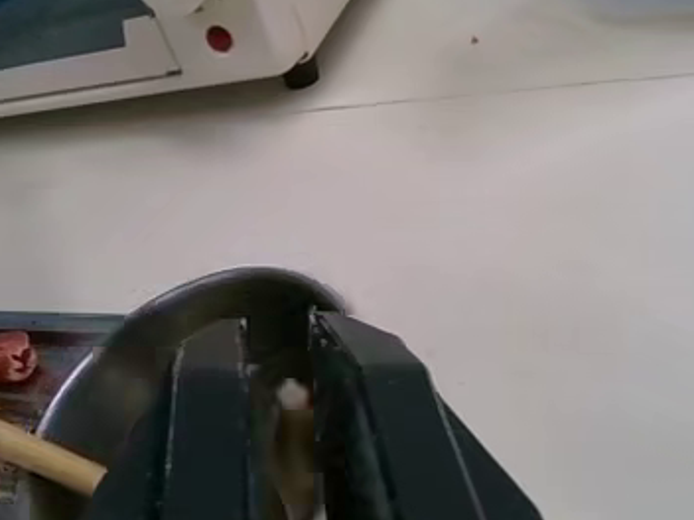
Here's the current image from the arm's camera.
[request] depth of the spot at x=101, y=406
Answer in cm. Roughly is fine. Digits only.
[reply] 17
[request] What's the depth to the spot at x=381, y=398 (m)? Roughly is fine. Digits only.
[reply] 0.07
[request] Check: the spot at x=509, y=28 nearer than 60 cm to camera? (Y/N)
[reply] Y.
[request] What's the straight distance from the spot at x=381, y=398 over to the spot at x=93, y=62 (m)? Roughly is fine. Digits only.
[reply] 0.36
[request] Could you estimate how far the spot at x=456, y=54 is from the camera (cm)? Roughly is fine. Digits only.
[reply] 39
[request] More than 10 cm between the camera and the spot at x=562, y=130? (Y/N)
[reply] Y.
